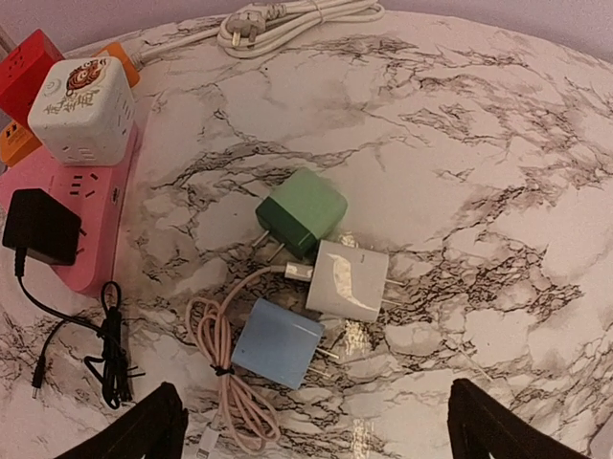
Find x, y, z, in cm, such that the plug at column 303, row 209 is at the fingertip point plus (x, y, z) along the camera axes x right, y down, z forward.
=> (-0.7, -6.9, 10.2)
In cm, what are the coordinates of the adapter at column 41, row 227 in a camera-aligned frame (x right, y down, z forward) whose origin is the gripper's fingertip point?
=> (-15.5, -5.8, 4.7)
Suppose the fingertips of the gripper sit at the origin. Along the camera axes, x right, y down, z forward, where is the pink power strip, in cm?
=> (-15.6, -8.5, 9.8)
